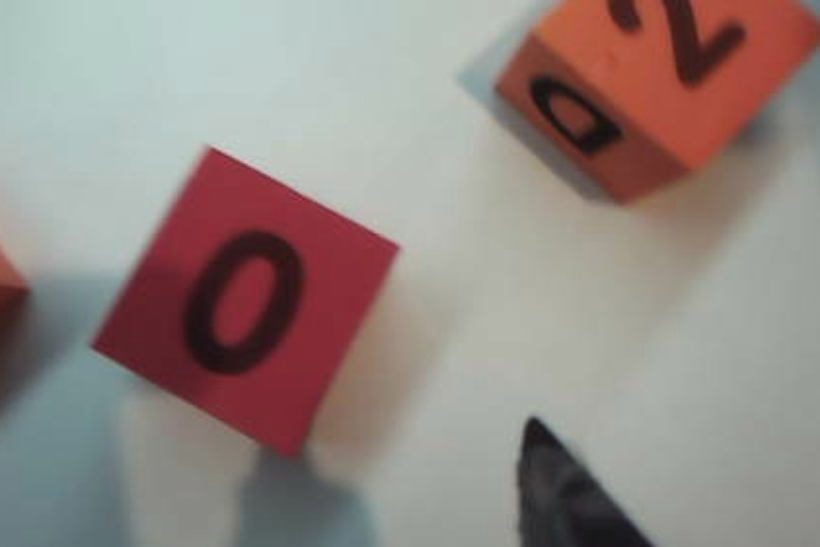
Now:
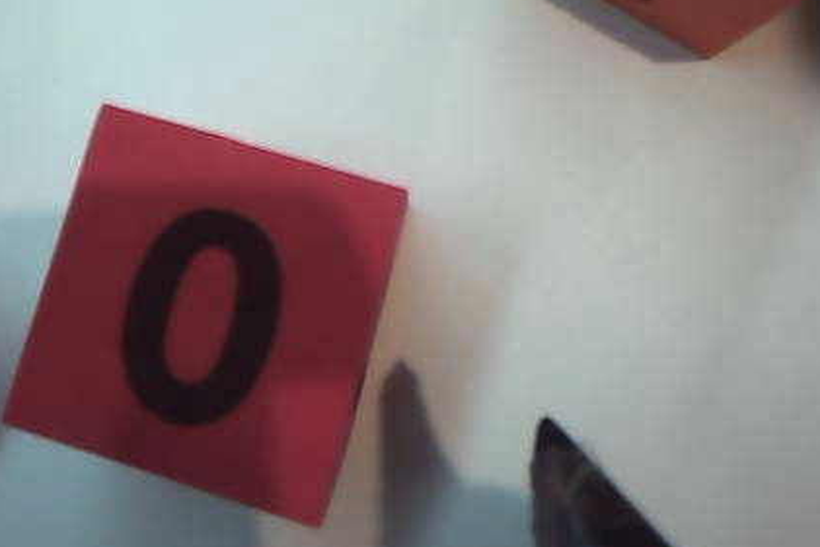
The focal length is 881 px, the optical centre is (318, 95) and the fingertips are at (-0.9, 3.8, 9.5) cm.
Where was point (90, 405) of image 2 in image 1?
[153, 346]
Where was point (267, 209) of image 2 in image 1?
[304, 239]
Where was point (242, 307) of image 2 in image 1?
[272, 301]
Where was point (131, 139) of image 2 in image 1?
[221, 172]
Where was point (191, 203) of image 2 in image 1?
[253, 224]
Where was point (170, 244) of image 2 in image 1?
[231, 249]
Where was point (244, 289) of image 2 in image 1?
[276, 289]
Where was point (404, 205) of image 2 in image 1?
[397, 258]
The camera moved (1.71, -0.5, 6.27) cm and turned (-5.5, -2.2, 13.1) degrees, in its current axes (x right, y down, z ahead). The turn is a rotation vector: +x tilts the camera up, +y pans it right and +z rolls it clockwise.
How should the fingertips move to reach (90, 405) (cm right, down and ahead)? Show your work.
In image 1: (153, 346)
Lens distortion: small
With the camera's turn undone = (153, 346) rotated by (5.5, 2.2, -13.1) degrees = (241, 282)
Shift in x = 241 - 90 = 151 px
Pixels from centre = 241 - 318 = -77 px
Depth = (focal length * move right - pixels from centre * move ahead) / shift = (881 * 1.71 - (-77) * 6.27) / 151 = (1506.51 - (-482.79)) / 151 = 1989.3 / 151 = 13.2 cm
Right of the camera = (x - centre x) * depth / focal length = (90 - 318) * 13.2 / 881 = -3.4 cm
Down from the camera = (y - centre y) * depth / focal length = (405 - 95) * 13.2 / 881 = 4.6 cm
From the fingertips = (right, down, depth) - fingertips = (-3.4, 4.6, 13.2) - (-0.9, 3.8, 9.5) = (-2.5, 0.8, 3.7) cm
Would closing now pinch that exact spot? no
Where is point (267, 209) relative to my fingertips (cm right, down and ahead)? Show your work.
In image 1: (304, 239)
Lens distortion: small
With the camera's turn undone = (304, 239) rotated by (5.5, 2.2, -13.1) degrees = (361, 150)
Shift in x = 361 - 267 = 94 px
Pixels from centre = 361 - 318 = 43 px
Depth = (focal length * move right - pixels from centre * move ahead) / shift = (881 * 1.71 - 43 * 6.27) / 94 = (1506.51 - 269.61) / 94 = 1236.9 / 94 = 13.2 cm
Right of the camera = (x - centre x) * depth / focal length = (267 - 318) * 13.2 / 881 = -0.8 cm
Down from the camera = (y - centre y) * depth / focal length = (209 - 95) * 13.2 / 881 = 1.7 cm
From the fingertips = (right, down, depth) - fingertips = (-0.8, 1.7, 13.2) - (-0.9, 3.8, 9.5) = (0.1, -2.1, 3.7) cm
Would closing now pinch that exact spot? no
